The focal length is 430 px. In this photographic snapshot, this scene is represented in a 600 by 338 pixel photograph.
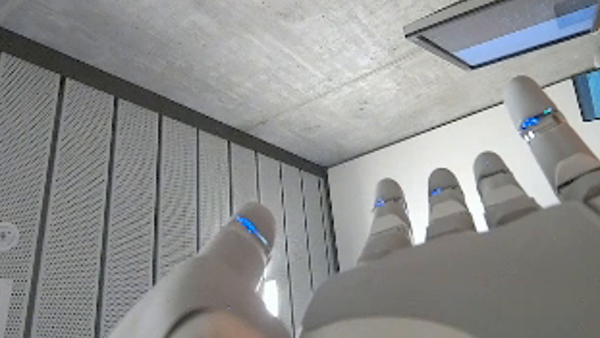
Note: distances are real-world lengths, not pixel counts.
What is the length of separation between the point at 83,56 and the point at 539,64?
6.552 ft

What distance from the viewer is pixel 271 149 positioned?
2440mm

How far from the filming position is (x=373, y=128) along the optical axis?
7.888ft

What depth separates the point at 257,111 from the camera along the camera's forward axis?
2085 millimetres

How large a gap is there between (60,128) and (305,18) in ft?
2.977

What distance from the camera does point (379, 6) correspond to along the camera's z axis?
1.479 meters

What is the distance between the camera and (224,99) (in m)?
1.954

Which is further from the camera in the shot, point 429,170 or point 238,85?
point 429,170

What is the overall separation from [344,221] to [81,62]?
67.44 inches

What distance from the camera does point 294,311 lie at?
2248 millimetres

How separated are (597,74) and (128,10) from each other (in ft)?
5.305

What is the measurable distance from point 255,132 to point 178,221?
2.218 ft

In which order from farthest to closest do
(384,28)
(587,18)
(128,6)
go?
(384,28), (128,6), (587,18)

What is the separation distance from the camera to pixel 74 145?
4.995 feet

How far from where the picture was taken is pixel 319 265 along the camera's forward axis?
254.1 cm

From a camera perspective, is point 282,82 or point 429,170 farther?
point 429,170

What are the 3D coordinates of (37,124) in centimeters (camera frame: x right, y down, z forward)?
(-84.8, -13.9, 144.0)

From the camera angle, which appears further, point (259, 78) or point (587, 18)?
point (259, 78)

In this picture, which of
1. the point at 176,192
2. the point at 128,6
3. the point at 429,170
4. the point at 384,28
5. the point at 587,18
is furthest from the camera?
the point at 429,170

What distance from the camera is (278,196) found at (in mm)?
2388

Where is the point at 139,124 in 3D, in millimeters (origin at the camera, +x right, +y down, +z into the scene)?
(-641, -171, 1762)

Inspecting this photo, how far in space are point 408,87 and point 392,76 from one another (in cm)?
13.9

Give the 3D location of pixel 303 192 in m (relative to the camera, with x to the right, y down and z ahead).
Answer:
(0.030, 0.120, 2.607)
